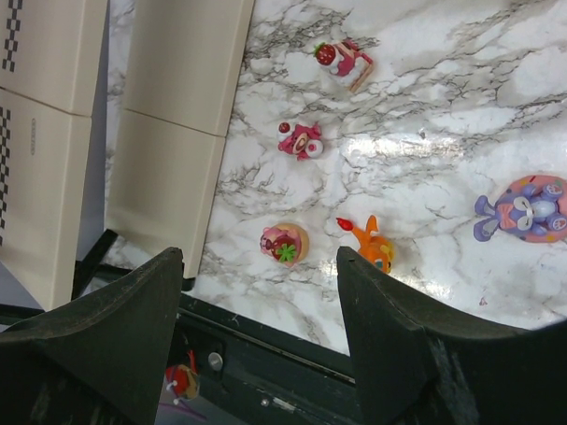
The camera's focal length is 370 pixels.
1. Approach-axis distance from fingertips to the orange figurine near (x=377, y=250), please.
0.131 metres ahead.
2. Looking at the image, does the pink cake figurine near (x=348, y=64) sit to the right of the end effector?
Yes.
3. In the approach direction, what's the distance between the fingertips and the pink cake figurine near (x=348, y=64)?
0.291 metres in the pointing direction.
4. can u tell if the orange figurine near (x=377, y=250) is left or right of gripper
Right, as far as I can tell.
